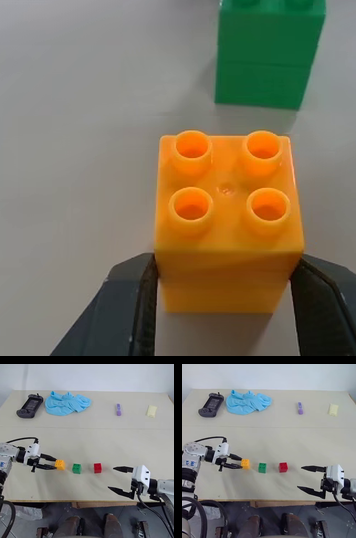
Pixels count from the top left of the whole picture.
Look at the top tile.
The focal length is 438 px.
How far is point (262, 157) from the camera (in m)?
0.104
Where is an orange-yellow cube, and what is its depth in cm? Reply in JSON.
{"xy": [230, 217], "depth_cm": 9.4}
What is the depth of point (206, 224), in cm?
9.1
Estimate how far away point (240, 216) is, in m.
0.094
